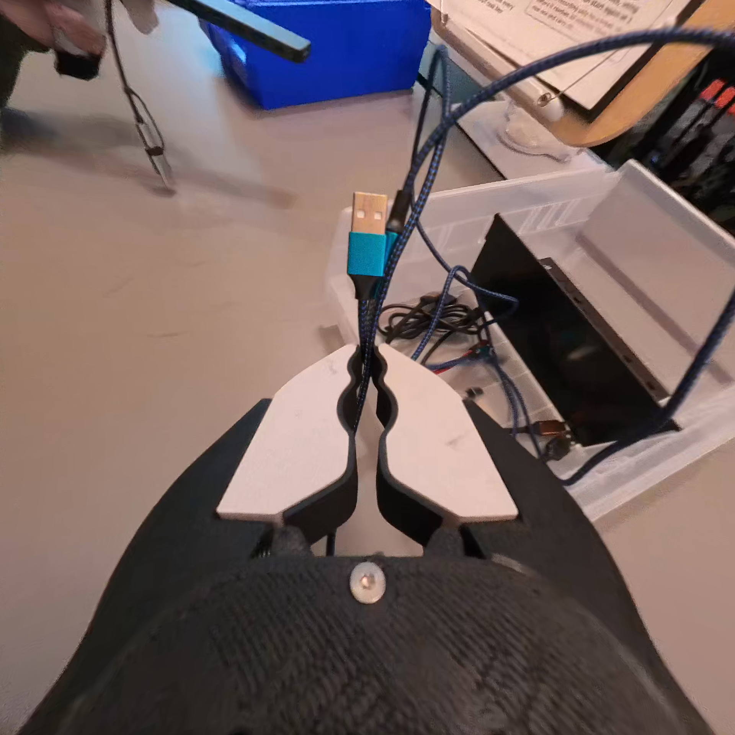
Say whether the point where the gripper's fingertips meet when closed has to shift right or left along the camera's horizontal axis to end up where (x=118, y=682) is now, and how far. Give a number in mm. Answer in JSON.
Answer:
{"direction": "left", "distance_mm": 33}

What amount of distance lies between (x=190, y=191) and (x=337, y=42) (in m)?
0.291

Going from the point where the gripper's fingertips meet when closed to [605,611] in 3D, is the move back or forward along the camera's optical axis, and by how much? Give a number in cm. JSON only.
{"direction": "back", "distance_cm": 9.4}

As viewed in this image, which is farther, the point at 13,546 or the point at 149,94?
the point at 149,94

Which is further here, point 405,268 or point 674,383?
point 674,383

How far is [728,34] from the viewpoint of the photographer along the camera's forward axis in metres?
0.093

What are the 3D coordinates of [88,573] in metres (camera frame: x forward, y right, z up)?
(0.184, -0.166, -0.123)

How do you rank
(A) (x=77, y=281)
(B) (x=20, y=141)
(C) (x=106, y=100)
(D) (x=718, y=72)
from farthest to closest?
(D) (x=718, y=72) > (C) (x=106, y=100) > (B) (x=20, y=141) > (A) (x=77, y=281)

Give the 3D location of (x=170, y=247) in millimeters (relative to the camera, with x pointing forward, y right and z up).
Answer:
(305, -195, 119)

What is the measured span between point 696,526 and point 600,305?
0.210 metres

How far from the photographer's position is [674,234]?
0.860ft

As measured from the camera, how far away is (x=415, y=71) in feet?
1.626

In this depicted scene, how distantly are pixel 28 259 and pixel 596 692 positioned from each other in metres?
0.437

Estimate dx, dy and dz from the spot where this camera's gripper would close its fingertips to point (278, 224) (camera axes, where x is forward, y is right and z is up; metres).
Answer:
(0.191, -0.097, 0.148)

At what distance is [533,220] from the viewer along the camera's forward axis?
0.937 feet

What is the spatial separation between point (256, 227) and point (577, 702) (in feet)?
1.241

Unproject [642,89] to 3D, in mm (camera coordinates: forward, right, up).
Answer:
(272, 242, 245)

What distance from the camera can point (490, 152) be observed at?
443mm

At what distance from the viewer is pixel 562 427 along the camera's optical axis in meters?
0.252

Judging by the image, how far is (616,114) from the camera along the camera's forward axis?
0.938ft

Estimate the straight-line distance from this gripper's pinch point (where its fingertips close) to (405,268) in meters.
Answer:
0.150

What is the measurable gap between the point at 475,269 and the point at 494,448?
0.261 metres

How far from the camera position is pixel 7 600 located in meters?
0.174

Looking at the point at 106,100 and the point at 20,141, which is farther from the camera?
the point at 106,100

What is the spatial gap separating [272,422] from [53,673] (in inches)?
8.50

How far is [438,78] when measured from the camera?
54.2cm

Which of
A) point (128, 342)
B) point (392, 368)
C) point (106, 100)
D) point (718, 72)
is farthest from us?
point (718, 72)
